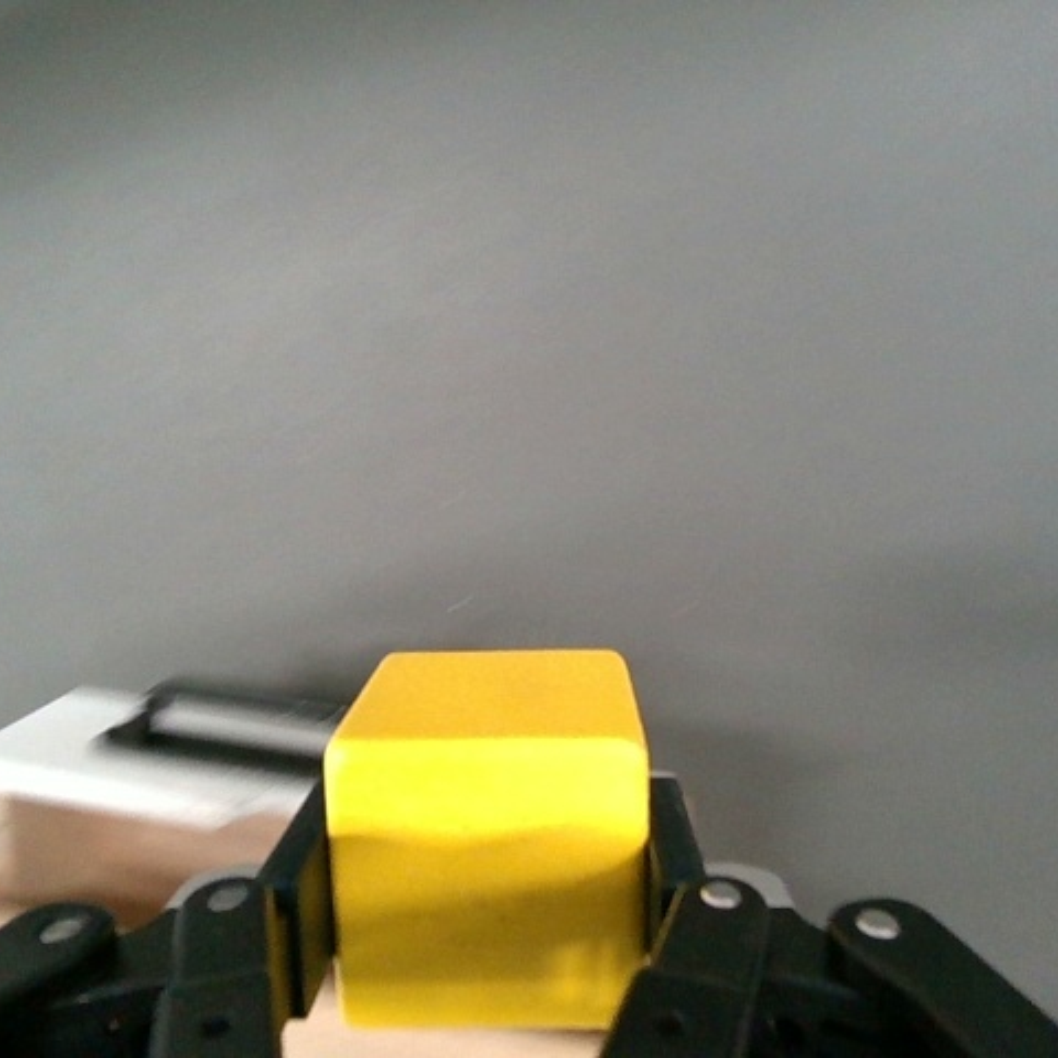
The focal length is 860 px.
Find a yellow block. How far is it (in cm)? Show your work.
Location: (488, 781)
Opposite edges: (331, 838), (646, 838)
Size in the image = 646 - 331 = 315 px
True size ≈ 4.7 cm
Distance from the camera = focal length * true size / size in the image = 860 * 4.7 / 315 = 12.8 cm
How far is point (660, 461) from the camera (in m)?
0.479
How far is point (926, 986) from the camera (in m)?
0.095
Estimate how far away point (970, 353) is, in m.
0.439
